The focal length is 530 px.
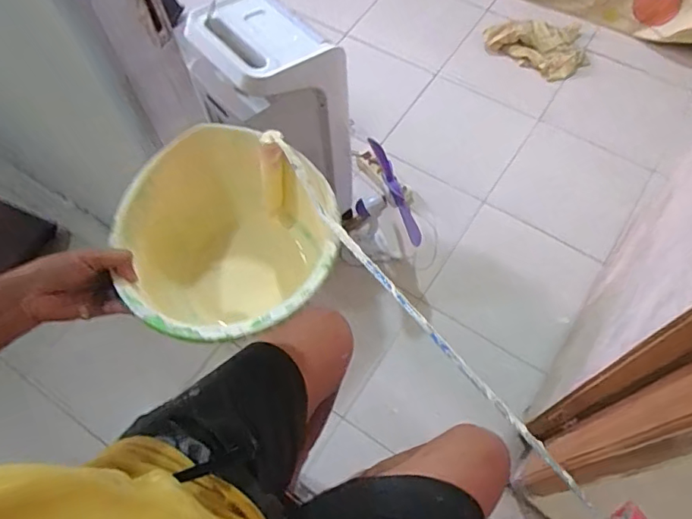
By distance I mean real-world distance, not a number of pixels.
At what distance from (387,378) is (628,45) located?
1.560 m

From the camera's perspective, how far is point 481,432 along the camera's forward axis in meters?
0.667

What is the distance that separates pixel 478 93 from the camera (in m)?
1.890

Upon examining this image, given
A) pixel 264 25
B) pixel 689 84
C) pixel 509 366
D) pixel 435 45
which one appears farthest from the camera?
pixel 435 45

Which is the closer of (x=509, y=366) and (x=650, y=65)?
(x=509, y=366)

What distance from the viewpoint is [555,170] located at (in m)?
1.765

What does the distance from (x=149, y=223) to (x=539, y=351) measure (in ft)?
4.649

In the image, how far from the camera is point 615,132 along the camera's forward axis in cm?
185.5

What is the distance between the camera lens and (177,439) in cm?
59.0

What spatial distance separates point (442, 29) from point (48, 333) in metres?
1.951

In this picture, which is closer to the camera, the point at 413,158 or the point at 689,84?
the point at 413,158

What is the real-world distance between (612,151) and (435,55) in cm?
86.3

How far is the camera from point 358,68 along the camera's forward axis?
185.2 cm

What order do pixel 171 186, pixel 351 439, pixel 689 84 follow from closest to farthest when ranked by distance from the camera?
1. pixel 171 186
2. pixel 351 439
3. pixel 689 84

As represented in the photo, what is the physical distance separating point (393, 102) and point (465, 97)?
10.32 inches

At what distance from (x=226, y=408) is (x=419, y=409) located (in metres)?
0.868

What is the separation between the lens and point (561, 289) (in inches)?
63.62

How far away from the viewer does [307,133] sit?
1.171 metres

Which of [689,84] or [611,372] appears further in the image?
[689,84]

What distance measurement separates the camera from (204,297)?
0.615m

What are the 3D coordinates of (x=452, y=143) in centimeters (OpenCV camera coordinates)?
(35.3, -38.3, 176.8)

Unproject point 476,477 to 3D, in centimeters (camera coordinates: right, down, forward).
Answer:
(15.4, 25.7, 63.0)

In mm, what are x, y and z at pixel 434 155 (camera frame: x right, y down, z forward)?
(290, -342, 1749)
